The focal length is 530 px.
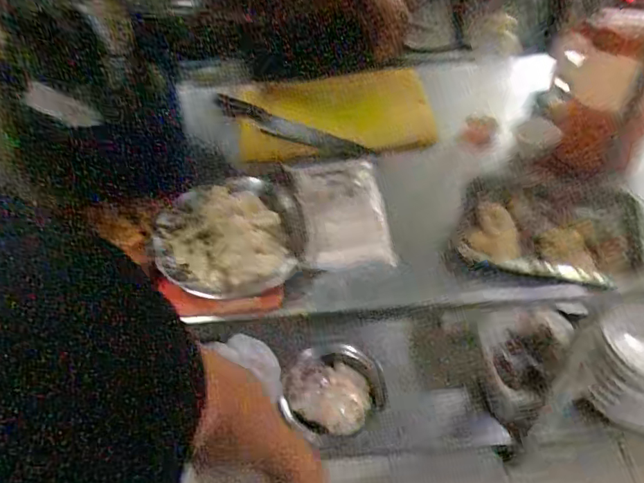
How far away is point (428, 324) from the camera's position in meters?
1.26

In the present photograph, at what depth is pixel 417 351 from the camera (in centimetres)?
128.8

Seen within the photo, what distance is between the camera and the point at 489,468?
1.26 metres

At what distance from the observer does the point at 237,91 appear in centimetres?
103.9

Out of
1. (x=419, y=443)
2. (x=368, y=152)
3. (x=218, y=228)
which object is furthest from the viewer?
(x=419, y=443)

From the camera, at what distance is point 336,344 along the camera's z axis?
1.29 m

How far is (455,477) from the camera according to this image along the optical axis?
1.27 metres

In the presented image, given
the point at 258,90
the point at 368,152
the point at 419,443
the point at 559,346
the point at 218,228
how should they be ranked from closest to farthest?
the point at 218,228
the point at 368,152
the point at 258,90
the point at 559,346
the point at 419,443

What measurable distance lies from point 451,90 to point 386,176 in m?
0.54

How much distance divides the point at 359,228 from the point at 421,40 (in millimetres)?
376

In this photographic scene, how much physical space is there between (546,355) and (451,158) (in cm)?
54.3

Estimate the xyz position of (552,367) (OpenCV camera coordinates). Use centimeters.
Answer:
(52.8, 28.7, 120.1)

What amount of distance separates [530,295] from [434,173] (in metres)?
0.35

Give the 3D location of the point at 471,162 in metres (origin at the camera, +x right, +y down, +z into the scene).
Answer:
(0.274, -0.145, 0.965)

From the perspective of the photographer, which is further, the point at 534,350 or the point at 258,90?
the point at 534,350

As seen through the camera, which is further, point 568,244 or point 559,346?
point 559,346

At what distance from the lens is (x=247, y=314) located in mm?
730

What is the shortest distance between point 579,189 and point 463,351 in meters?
0.59

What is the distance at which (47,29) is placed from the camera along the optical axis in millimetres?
698

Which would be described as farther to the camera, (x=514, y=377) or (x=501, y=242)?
(x=514, y=377)

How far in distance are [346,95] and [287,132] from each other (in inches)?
6.58

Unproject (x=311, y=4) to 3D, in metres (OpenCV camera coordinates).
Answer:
(-0.011, -0.251, 0.556)

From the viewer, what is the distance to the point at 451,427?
1.30 meters
